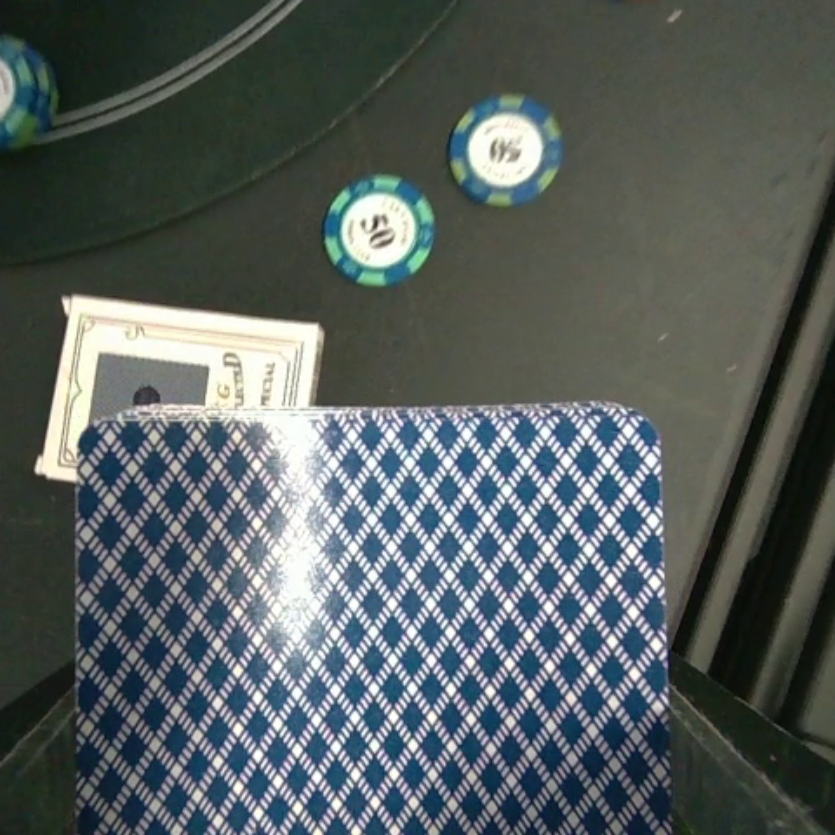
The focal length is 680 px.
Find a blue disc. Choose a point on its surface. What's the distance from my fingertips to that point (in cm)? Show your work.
Where the fingertips would meet: pixel (378, 657), depth ~ 9.6 cm
Blue disc: pixel (505, 143), depth ~ 24.8 cm
Forward = object depth - fingertip depth = 24.8 - 9.6 = 15.2 cm
Right of the fingertips ~ 4.7 cm
Down from the fingertips ~ -13.5 cm
Distance = sqrt(forward**2 + right**2 + down**2) = sqrt(15.2**2 + 4.7**2 + (-13.5)**2) = 20.9 cm
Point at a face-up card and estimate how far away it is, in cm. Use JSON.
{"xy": [131, 355], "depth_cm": 23.6}
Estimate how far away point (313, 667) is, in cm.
7.0
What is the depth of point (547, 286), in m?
0.247
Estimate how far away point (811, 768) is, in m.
0.063
